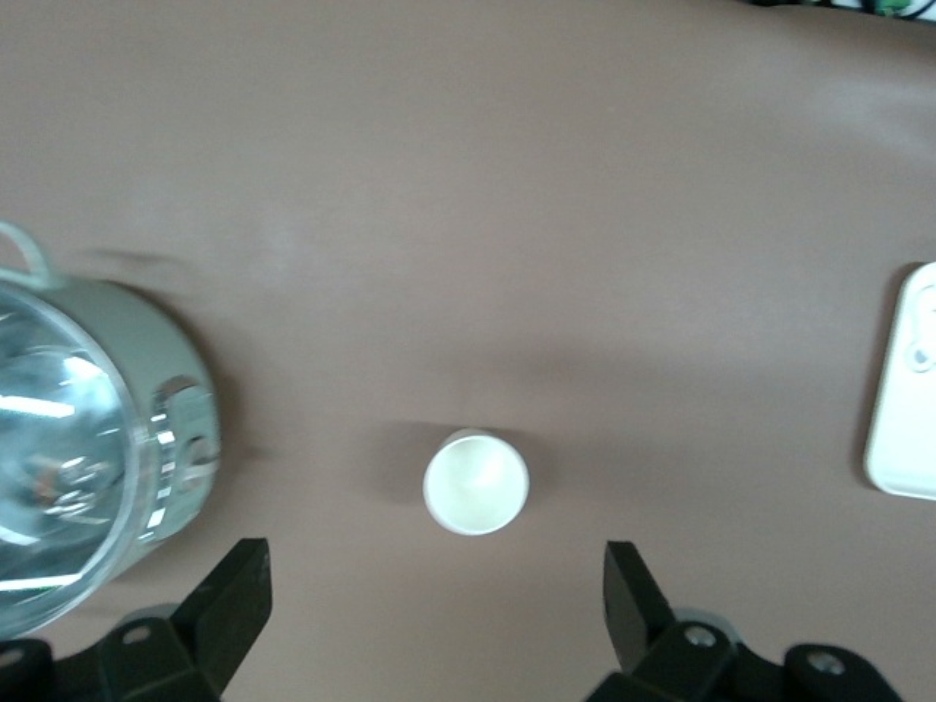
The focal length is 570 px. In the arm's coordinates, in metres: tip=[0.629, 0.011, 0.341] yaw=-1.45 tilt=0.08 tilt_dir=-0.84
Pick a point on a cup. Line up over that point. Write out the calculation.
Cup: at (476, 483)
Where the gripper would land: (437, 410)
Gap right in the picture ~ 0.029 m
Gap up in the picture ~ -0.049 m
Picture right, in the arm's axes = (cos(yaw), sin(yaw)) = (cos(-1.45), sin(-1.45)) = (0.121, -0.993)
Picture up, in the arm's axes = (-sin(yaw), cos(yaw)) = (0.993, 0.121)
Move = gap right * picture right + gap up * picture up = 0.029 * (0.121, -0.993) + (-0.049) * (0.993, 0.121) = (-0.045, -0.035) m
New position = tip + move = (0.629, 0.011) + (-0.045, -0.035) = (0.584, -0.024) m
Length of the move = sqrt((-0.045)**2 + (-0.035)**2) = 0.057 m
Already lined up (within 0.02 m)? 0.057 >= 0.02, so no
